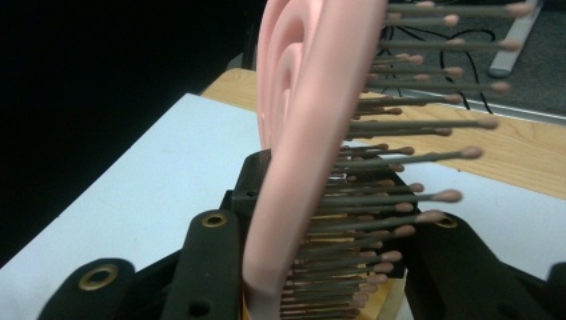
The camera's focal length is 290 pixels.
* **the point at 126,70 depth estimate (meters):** 0.966
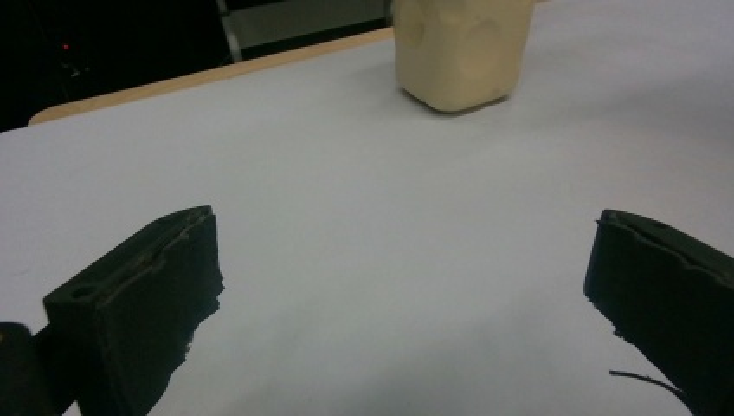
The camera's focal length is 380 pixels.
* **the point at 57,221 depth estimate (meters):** 0.233
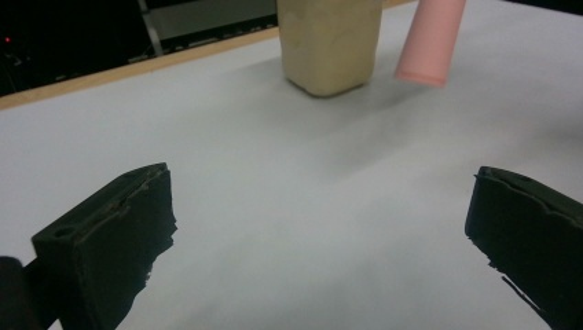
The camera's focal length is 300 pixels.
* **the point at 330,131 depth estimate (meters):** 0.272
